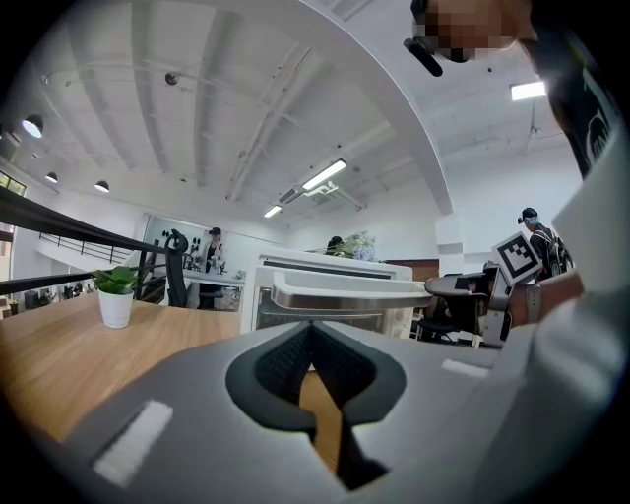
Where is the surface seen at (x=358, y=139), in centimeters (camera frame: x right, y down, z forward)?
(88.7, -205.4, 233.0)

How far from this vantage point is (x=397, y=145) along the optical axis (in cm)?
218.0

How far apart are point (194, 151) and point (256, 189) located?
2.265 metres

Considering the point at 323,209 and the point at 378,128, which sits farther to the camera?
the point at 323,209

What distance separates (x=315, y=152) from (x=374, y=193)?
1.851 meters

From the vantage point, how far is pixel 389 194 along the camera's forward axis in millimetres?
3252

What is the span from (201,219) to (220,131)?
3.446 m

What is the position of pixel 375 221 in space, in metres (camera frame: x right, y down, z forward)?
(1.577, -0.668, 3.441)

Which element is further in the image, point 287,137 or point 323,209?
point 323,209

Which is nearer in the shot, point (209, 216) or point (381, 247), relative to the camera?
point (381, 247)

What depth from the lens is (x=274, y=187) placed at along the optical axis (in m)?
4.457

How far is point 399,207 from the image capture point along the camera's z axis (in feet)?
9.879

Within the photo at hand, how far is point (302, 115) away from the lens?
2072mm

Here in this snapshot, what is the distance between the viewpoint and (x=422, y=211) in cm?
258.7

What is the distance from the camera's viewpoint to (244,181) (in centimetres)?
428.2

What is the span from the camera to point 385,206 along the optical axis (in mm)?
3295

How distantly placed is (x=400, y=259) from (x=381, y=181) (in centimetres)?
187.6

